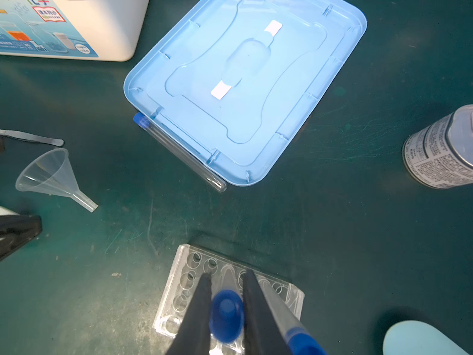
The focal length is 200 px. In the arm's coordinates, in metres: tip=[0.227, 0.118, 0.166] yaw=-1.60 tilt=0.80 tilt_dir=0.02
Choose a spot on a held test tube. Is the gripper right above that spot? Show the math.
Held test tube: pixel (226, 315)
Spot straight below the gripper: (221, 281)
Gap right in the picture ≈ 0.003 m
Gap up in the picture ≈ -0.008 m
Picture right, in the arm's axes = (cos(yaw), sin(yaw)) = (cos(-1.60), sin(-1.60)) = (-0.029, -1.000)
Picture up, in the arm's axes = (-sin(yaw), cos(yaw)) = (1.000, -0.029)
Move = gap right * picture right + gap up * picture up = 0.003 * (-0.029, -1.000) + (-0.008) * (1.000, -0.029) = (-0.008, -0.003) m
Target = tip + move = (0.227, 0.118) + (-0.008, -0.003) = (0.219, 0.115) m
Distance to move = sqrt((-0.008)^2 + (-0.003)^2) = 0.009 m
Lined up (within 0.02 m)? 0.009 < 0.02, so yes
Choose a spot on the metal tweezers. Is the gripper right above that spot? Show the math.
Metal tweezers: pixel (23, 136)
Spot straight below the gripper: (221, 281)
Gap right in the picture ≈ -0.293 m
Gap up in the picture ≈ 0.149 m
Picture right, in the arm's axes = (cos(yaw), sin(yaw)) = (cos(-1.60), sin(-1.60)) = (-0.029, -1.000)
Picture up, in the arm's axes = (-sin(yaw), cos(yaw)) = (1.000, -0.029)
Move = gap right * picture right + gap up * picture up = -0.293 * (-0.029, -1.000) + 0.149 * (1.000, -0.029) = (0.157, 0.289) m
Target = tip + move = (0.227, 0.118) + (0.157, 0.289) = (0.384, 0.407) m
Distance to move = sqrt(0.157^2 + 0.289^2) = 0.329 m
Lined up (within 0.02 m)? 0.329 >= 0.02, so no
